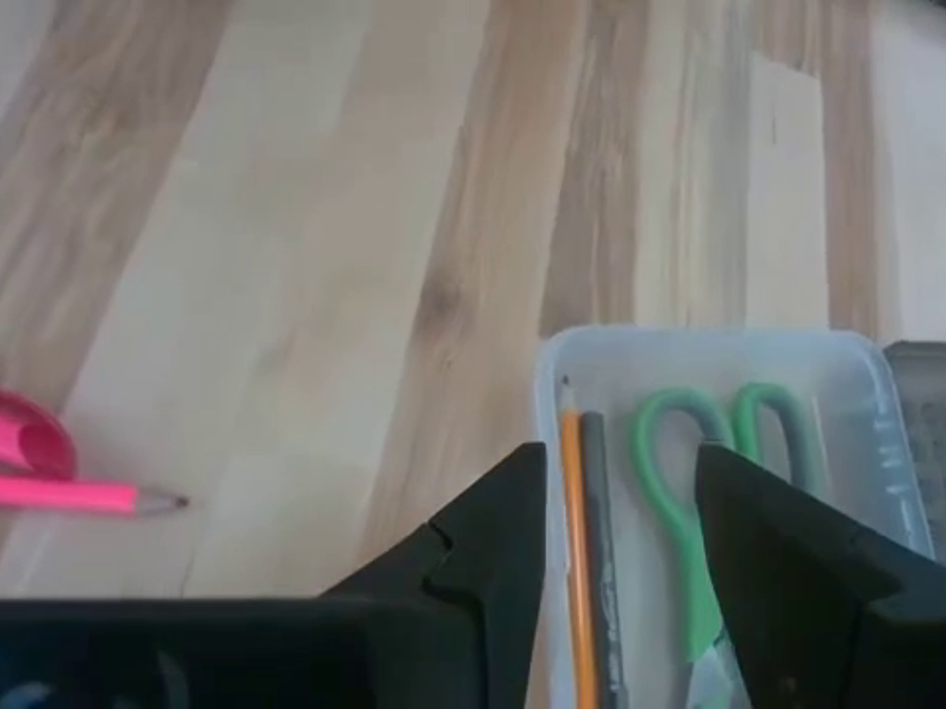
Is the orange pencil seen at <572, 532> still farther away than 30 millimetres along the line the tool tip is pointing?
yes
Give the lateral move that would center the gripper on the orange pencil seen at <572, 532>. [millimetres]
8 millimetres to the left or so.
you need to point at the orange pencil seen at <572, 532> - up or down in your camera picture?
Move the hand down.
